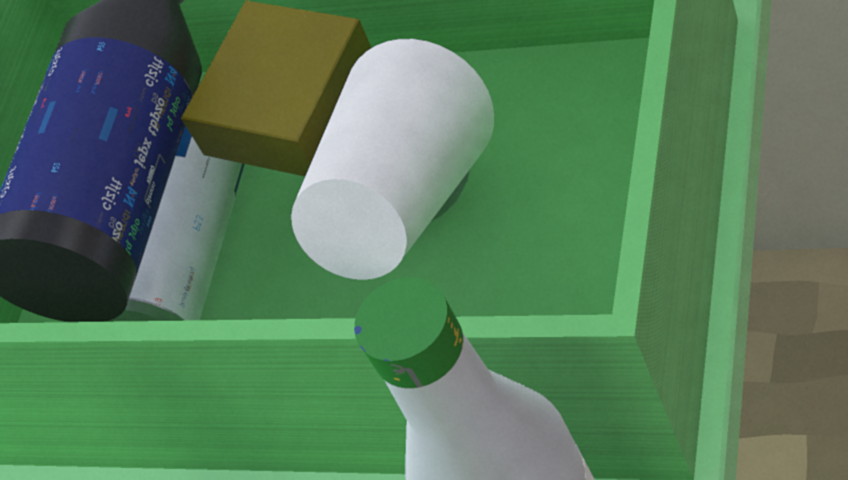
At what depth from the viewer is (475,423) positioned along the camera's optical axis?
51.7 cm

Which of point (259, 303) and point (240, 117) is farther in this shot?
point (259, 303)

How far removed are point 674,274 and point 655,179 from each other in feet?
0.159

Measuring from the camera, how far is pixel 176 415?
72.2cm

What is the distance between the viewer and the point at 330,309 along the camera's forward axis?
795mm

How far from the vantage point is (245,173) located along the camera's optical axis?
86.7 cm

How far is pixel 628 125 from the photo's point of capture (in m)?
0.802

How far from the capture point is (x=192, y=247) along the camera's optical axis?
0.795 metres

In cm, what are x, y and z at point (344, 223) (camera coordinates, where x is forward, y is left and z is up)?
(65.5, 3.2, 0.7)

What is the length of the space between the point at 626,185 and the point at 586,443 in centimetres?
15.9

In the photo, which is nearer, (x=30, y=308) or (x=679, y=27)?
(x=679, y=27)

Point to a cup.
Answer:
(391,156)

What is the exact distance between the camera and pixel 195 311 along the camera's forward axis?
2.592 feet

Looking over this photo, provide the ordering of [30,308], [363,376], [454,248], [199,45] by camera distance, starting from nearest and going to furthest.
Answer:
[363,376] < [30,308] < [454,248] < [199,45]

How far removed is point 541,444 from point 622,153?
0.929 feet

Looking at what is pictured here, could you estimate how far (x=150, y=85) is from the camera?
2.421 ft

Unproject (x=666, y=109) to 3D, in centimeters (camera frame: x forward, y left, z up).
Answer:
(65.5, -9.9, 5.3)

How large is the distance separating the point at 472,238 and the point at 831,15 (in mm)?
558
